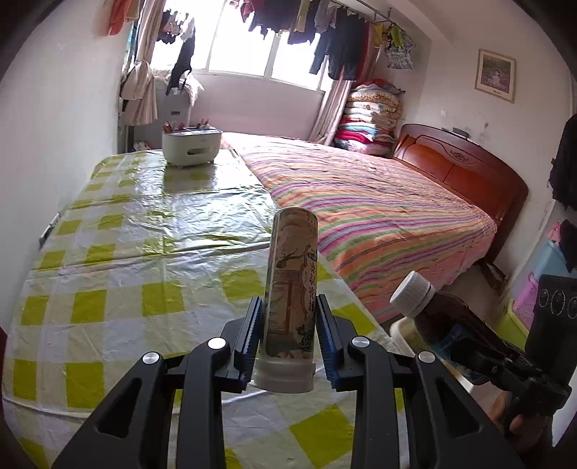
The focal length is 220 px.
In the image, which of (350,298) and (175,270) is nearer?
(175,270)

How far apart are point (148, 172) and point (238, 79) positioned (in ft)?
7.358

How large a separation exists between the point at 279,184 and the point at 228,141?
710 mm

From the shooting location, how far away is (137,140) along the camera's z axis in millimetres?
1543

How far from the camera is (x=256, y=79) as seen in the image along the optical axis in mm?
2102

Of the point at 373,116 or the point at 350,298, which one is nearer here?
the point at 350,298

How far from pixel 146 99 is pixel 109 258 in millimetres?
1586

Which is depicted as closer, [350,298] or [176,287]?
[176,287]

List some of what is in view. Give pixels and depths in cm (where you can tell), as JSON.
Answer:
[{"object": "striped cover", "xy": [379, 202], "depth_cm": 70.9}, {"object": "bottle", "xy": [444, 318]}, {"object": "white box-shaped container", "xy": [191, 146], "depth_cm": 60.7}, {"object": "patterned paper tube", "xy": [292, 274], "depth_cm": 10.0}, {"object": "checked table", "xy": [144, 253], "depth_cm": 29.9}]

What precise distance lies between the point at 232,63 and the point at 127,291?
2.761 meters

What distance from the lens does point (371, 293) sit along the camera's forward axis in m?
0.510

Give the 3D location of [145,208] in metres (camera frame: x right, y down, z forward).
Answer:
(-0.308, -0.081, 0.403)

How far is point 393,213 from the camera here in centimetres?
65.9

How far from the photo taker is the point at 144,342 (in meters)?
0.188

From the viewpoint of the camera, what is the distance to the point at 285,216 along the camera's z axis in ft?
0.374

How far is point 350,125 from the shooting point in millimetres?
2474

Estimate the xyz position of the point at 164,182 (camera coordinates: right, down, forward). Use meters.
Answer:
(-0.341, -0.175, 0.527)

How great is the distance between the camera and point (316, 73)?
203.2cm
